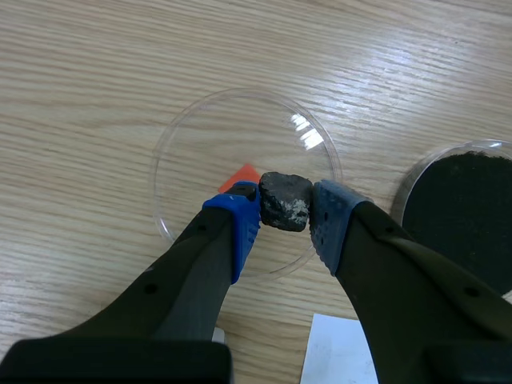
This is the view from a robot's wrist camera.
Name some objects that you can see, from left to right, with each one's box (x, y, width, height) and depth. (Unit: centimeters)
1. clear plastic lid: [151, 89, 191, 191]; 15.9 cm
2. red piece: [218, 164, 43, 30]; 16.0 cm
3. white paper: [300, 314, 78, 70]; 16.4 cm
4. clear container: [391, 139, 121, 86]; 16.6 cm
5. black powder: [402, 152, 110, 143]; 16.4 cm

